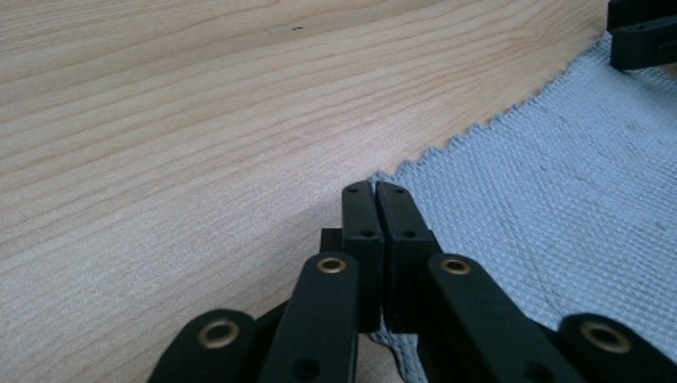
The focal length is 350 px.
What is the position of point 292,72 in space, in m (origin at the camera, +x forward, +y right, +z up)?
(0.145, -0.019, 0.050)

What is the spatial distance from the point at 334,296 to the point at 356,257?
0.049 feet

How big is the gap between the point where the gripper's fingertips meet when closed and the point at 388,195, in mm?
23

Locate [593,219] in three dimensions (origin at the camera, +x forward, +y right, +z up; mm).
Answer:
(120, 89, -10)

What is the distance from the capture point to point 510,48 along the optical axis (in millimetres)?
187

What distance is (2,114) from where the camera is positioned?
10.9cm

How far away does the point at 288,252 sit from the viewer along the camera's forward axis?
0.106 meters

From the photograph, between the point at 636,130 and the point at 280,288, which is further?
the point at 636,130

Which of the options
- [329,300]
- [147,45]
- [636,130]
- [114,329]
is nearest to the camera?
[329,300]

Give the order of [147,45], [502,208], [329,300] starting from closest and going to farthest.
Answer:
[329,300] < [502,208] < [147,45]

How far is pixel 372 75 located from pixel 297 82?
0.113 ft

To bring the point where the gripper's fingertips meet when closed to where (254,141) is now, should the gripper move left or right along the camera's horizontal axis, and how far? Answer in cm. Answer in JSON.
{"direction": "left", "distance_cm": 4.0}

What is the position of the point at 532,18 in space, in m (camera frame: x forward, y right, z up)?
(0.210, 0.118, 0.106)

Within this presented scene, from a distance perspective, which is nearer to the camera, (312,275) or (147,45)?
(312,275)

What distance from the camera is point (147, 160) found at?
4.39 inches

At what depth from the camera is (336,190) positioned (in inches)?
4.72

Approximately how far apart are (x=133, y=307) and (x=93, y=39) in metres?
0.107

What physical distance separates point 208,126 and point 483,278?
101mm

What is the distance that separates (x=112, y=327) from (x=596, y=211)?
0.156 metres

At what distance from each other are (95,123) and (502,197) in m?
0.140

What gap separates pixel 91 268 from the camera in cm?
9.2

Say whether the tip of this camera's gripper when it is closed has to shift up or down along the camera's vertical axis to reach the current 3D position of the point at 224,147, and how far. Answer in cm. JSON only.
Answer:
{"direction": "up", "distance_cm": 2.3}

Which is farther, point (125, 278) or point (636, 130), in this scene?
point (636, 130)

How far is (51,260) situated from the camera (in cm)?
9.1

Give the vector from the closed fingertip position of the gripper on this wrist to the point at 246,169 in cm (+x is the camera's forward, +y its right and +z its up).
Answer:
(0.4, -4.1, 1.5)

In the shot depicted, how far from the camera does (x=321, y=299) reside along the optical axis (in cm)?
6.1

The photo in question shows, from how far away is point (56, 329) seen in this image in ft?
0.276
